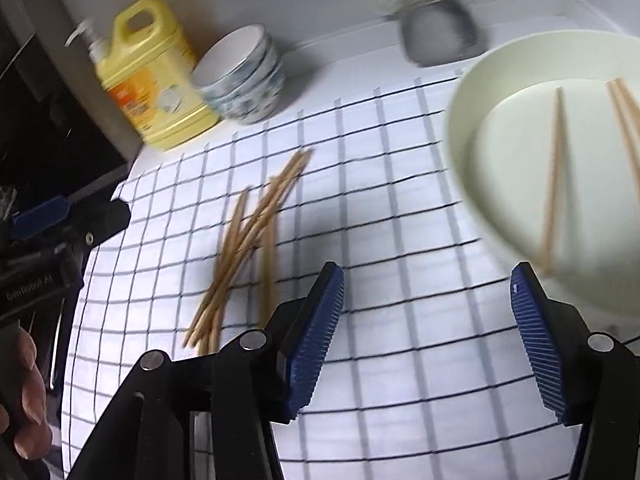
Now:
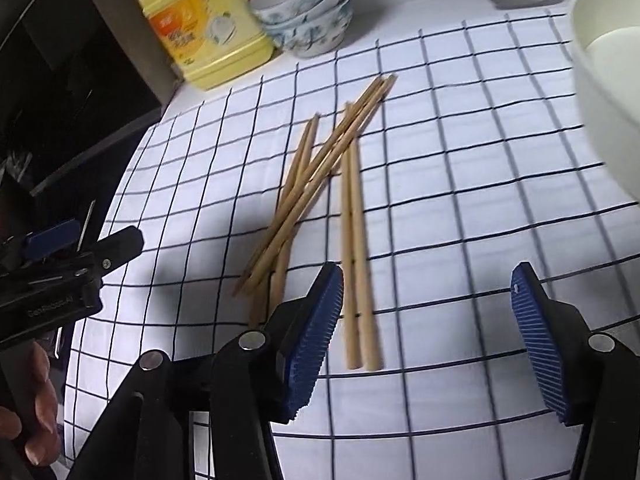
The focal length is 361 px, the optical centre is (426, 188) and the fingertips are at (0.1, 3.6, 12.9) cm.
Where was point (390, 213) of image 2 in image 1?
[297, 284]
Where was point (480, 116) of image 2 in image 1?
[379, 191]
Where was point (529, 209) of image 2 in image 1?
[405, 286]
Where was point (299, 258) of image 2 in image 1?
[230, 319]
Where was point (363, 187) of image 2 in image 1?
[278, 260]
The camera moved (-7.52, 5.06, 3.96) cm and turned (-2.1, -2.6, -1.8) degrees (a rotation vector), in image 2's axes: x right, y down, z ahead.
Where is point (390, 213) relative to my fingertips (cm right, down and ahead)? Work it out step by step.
Same point in image 1: (297, 284)
Lens distortion: too large to triangulate
Depth ≈ 25.7 cm
Right of the camera = (x − centre x) × depth / focal length = (390 − 426) × 25.7 / 361 = -2.6 cm
Down from the camera = (y − centre y) × depth / focal length = (213 − 188) × 25.7 / 361 = 1.8 cm
Offset = (right, down, depth) − fingertips = (-2.6, 1.8, 25.7) − (0.1, 3.6, 12.9) = (-2.7, -1.8, 12.8) cm
Is that point where the fingertips would close? no
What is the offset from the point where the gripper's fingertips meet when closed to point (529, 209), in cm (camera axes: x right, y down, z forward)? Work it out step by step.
Same point in image 1: (405, 286)
Lens distortion: small
Corrected for the turn = (405, 286) rotated by (2.1, 2.6, 1.8) degrees = (419, 271)
Disparity in x = 419 − 529 = -110 px
Pixels from centre = 419 − 426 = -7 px
Depth = (focal length × move right − pixels from centre × move ahead) / disparity = (361 × (-7.52) − (-7) × 3.96) / (-110) = (-2714.72 − (-27.72)) / (-110) = -2687 / (-110) = 24.4 cm
Right of the camera ≈ 7.2 cm
Down from the camera ≈ 1.5 cm
Offset = (right, down, depth) − fingertips = (7.2, 1.5, 24.4) − (0.1, 3.6, 12.9) = (7.1, -2.1, 11.5) cm
Is that point where the fingertips would close? no
